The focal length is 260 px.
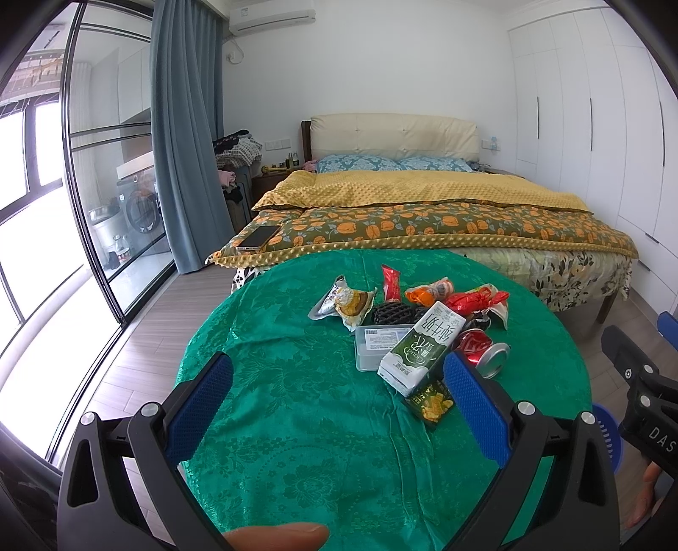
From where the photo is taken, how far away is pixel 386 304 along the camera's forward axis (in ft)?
1.285

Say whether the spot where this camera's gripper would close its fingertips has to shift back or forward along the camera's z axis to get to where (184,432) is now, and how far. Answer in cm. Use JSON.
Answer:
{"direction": "back", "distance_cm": 6.6}

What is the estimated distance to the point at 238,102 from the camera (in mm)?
2041

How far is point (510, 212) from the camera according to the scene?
854mm

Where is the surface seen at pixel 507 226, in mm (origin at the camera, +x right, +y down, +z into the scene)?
(519, -177, 664)

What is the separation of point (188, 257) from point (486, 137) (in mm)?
3051

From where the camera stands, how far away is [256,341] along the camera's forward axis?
0.386 metres

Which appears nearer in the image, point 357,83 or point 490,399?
point 490,399

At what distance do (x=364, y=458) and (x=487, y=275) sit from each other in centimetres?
47.2

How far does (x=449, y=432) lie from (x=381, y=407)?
0.089 meters

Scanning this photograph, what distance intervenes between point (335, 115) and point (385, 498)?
259.6cm

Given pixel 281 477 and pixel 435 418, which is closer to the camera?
pixel 281 477

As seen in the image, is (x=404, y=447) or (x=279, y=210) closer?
(x=404, y=447)

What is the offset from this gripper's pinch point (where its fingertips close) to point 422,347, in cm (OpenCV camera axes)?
(9.4, 3.8, 14.7)

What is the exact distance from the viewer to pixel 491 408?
0.223ft

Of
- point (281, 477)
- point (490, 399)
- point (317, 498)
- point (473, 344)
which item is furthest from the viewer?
point (473, 344)

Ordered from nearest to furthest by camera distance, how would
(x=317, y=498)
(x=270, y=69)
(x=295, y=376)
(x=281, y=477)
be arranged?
(x=317, y=498) → (x=281, y=477) → (x=295, y=376) → (x=270, y=69)

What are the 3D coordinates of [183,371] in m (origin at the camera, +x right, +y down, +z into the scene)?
(-0.241, 0.136, 0.334)

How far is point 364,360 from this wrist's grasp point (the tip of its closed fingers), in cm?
20.4

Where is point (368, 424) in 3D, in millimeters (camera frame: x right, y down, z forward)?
(34, 160, 264)

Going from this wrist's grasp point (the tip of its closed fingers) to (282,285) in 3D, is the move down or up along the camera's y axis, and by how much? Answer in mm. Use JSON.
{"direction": "up", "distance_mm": 30}

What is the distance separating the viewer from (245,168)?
209.0 cm

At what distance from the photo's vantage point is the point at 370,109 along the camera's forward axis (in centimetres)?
211.2

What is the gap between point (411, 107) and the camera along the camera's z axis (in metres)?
2.074

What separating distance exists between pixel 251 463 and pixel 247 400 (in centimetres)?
9.2

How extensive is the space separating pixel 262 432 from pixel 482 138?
10.044ft

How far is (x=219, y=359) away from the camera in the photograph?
0.317 ft
